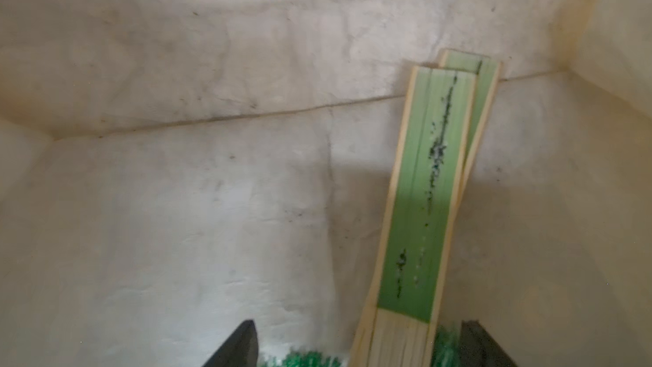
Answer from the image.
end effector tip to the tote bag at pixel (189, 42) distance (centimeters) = 14.5
